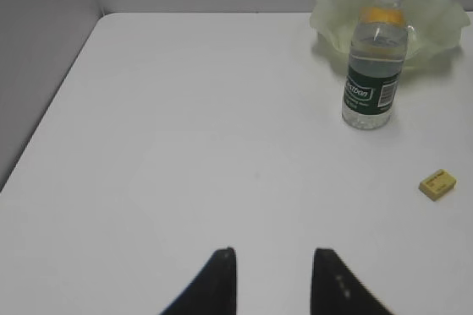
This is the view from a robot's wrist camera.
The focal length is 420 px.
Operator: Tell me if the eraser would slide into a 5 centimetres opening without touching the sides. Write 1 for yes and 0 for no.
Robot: 1
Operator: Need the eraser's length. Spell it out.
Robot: four centimetres
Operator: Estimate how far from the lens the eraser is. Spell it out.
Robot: forty-three centimetres
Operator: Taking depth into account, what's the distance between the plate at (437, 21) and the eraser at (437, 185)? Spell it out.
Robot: thirty centimetres
